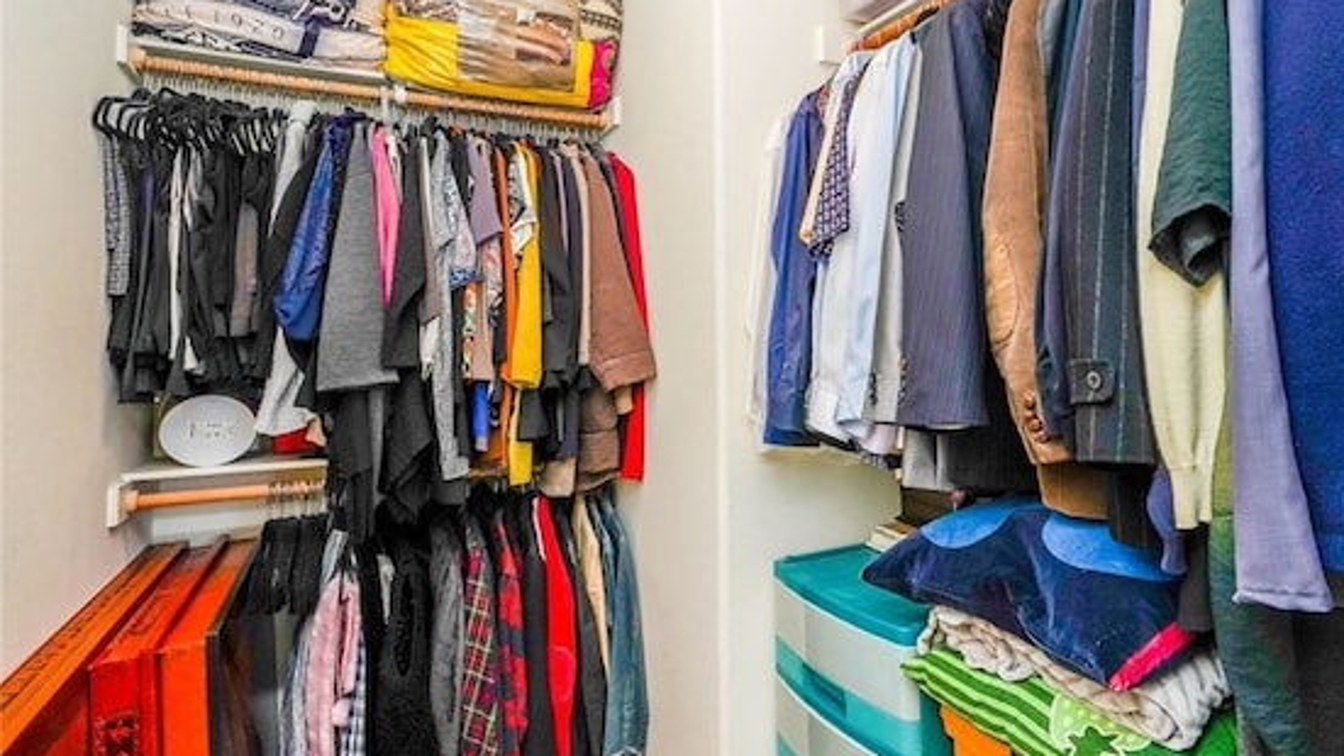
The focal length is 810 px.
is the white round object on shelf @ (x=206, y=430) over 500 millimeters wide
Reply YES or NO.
NO
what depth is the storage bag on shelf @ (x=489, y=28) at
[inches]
Somewhere near 79.8 inches.
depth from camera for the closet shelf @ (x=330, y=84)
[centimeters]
Roughly 195.7 centimeters from the viewpoint.
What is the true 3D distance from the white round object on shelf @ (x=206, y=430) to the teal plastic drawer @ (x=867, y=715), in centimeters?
That's roughly 161.9 centimeters.
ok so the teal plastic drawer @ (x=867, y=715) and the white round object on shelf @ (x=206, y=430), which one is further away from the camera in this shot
That's the white round object on shelf.
